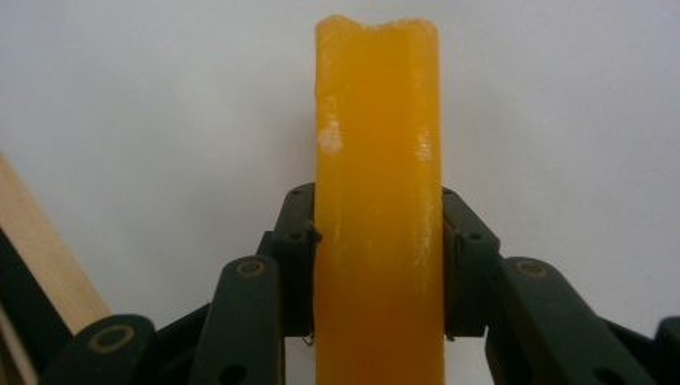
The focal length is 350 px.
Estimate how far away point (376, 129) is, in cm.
7.4
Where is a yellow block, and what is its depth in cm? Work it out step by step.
Position in the image: (379, 275)
Endpoints: (316, 200), (440, 200)
Apparent span = 440 − 316 = 124 px
Physical span ≈ 2.7 cm
Depth = focal length × physical span / apparent span = 350 × 2.7 / 124 = 7.6 cm
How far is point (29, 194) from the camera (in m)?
0.148
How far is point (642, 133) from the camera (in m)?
0.145
